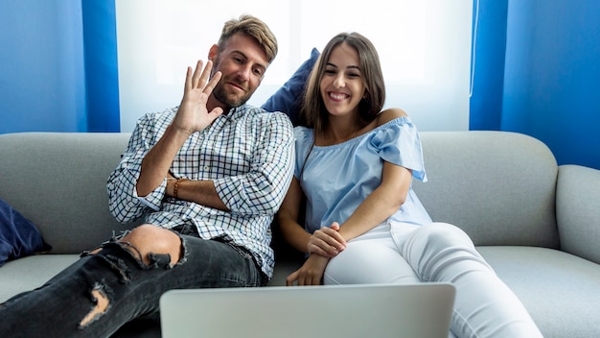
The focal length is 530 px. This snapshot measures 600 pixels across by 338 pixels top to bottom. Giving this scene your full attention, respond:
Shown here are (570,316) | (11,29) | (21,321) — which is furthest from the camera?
(11,29)

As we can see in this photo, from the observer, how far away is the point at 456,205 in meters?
1.81

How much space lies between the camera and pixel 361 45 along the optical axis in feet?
5.31

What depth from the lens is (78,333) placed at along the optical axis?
2.84 feet

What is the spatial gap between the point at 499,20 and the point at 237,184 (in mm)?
1490

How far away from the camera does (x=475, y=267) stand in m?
1.05

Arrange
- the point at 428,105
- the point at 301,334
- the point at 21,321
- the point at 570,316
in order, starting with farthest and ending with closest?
1. the point at 428,105
2. the point at 570,316
3. the point at 21,321
4. the point at 301,334

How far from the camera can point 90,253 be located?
1.25 metres

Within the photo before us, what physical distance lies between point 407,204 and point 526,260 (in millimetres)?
398

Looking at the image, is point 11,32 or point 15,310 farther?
point 11,32

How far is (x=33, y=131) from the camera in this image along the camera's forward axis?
6.98 feet

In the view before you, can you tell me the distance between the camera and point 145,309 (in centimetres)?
105

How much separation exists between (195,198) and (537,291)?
3.00ft

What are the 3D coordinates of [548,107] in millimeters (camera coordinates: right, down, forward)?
(998, -248, 2133)

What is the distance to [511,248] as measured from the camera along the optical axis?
5.80ft

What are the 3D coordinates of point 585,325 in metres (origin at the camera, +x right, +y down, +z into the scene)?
(0.65, 0.36, 1.21)

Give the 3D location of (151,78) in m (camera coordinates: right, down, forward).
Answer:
(-0.64, -0.39, 2.29)

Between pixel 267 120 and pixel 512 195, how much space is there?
2.88 feet

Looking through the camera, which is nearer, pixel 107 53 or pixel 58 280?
pixel 58 280

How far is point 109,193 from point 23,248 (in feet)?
1.34

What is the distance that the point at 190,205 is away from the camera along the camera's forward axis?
1.44 m

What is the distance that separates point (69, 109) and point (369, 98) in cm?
132

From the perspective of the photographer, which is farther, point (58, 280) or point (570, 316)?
point (570, 316)
